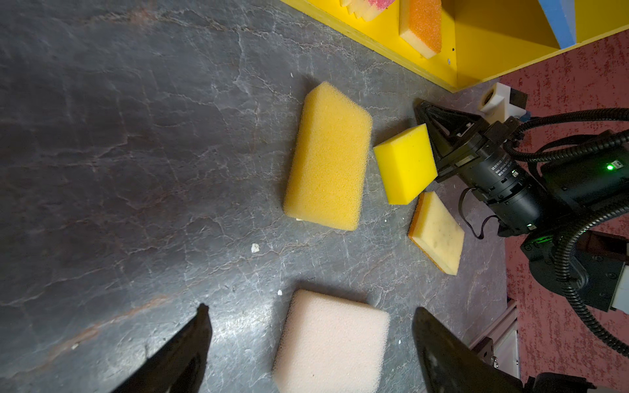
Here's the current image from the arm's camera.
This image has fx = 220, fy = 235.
Q1. In which direction, left or right, would the golden rectangular foam sponge at <420, 40> travel across the frame if it were taken away from the middle?
A1. right

Q2. If the gripper ignored the item closer to the image's top edge, which of the bright yellow sponge at <326, 180> or the golden rectangular foam sponge at <420, 40> would it pick?
A2. the bright yellow sponge

Q3. Making a collage where they overlap and the real depth order is kept, which of the cream rectangular foam sponge at <330, 352> or the golden rectangular foam sponge at <420, 40> goes behind?
A3. the golden rectangular foam sponge

Q4. Advising a photographer using on-camera flash on two matching objects: which risks being overexposed, the bright yellow sponge at <326, 180> or the golden rectangular foam sponge at <420, 40>?
A4. the bright yellow sponge

Q5. When handing tools across in bottom-to-top image order, which of the golden rectangular foam sponge at <420, 40> or the cream rectangular foam sponge at <330, 352> passes over first?
A5. the cream rectangular foam sponge

